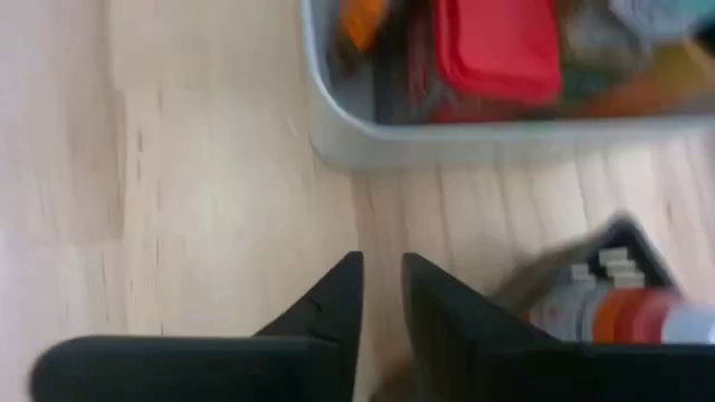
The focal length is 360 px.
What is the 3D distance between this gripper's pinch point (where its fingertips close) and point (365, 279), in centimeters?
8.0

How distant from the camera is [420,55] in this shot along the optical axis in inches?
5.72

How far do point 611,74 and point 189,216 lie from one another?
19.1 centimetres

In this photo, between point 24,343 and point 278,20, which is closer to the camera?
point 24,343

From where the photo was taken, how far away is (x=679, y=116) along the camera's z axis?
0.152 metres

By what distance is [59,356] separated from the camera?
3.3 cm

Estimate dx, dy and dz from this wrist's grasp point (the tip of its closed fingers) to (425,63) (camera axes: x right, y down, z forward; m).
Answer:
(0.017, -0.074, 0.033)

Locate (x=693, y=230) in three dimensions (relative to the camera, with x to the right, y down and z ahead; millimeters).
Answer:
(224, 18, 237)

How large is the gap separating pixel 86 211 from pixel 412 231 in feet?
0.515

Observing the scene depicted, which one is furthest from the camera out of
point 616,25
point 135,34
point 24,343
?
point 135,34

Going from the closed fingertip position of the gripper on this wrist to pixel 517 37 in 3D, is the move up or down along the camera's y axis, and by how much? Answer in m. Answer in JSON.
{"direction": "up", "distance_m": 0.074}

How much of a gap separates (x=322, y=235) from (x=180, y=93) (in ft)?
0.328

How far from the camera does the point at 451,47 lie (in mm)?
120

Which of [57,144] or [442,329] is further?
[57,144]

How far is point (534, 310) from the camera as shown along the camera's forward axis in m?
0.163

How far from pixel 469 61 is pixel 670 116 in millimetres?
104

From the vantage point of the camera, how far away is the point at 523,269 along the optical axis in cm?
20.6

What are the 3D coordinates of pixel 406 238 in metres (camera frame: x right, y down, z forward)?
(0.027, 0.019, 0.194)

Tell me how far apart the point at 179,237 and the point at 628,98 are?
0.207 metres

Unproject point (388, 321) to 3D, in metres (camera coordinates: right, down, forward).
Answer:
(0.017, 0.061, 0.186)

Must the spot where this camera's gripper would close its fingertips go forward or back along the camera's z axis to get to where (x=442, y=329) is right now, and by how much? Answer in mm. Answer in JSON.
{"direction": "back", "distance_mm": 38}

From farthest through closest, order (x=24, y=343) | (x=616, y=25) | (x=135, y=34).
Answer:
(x=135, y=34), (x=24, y=343), (x=616, y=25)

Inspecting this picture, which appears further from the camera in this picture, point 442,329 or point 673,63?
point 673,63

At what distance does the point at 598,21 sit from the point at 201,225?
0.181 meters

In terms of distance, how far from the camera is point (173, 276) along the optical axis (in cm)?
16.7

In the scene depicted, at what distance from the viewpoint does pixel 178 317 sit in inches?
6.52

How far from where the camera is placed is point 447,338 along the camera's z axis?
0.224ft
